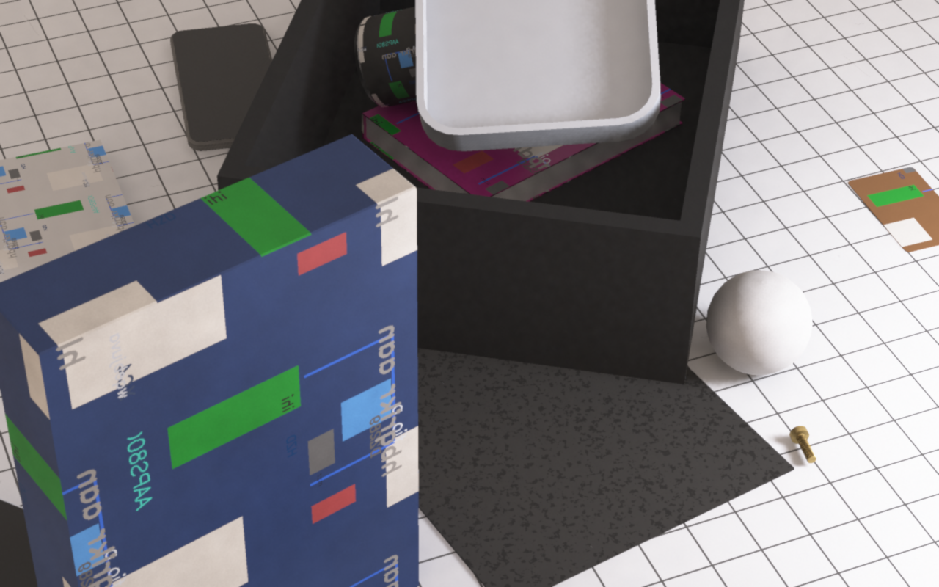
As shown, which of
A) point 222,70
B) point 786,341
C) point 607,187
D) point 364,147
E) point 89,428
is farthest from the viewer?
point 222,70

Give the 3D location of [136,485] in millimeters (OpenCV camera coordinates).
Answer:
(-158, 91, 952)

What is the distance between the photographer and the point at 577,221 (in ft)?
3.973

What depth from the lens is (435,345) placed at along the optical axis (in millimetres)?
1298

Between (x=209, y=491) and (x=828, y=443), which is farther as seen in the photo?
(x=828, y=443)

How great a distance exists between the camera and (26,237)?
4.480ft

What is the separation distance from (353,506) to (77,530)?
0.574 feet

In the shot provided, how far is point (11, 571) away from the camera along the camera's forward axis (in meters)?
1.142

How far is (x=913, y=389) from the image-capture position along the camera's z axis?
1279 mm

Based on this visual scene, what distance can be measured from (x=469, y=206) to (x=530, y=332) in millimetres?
102

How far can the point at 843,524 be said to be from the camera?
3.901 ft

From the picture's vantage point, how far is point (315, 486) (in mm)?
1038

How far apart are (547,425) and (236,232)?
368mm

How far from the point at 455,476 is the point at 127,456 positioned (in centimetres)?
31.6

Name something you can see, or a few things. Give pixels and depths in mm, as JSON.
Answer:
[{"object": "ball", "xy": [758, 322], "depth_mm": 1243}, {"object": "card", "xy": [902, 206], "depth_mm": 1423}]

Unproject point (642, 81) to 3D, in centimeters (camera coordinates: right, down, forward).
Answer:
(11.7, -14.3, 134.9)

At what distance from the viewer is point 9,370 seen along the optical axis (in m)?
0.914

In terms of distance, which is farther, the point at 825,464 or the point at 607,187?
the point at 607,187
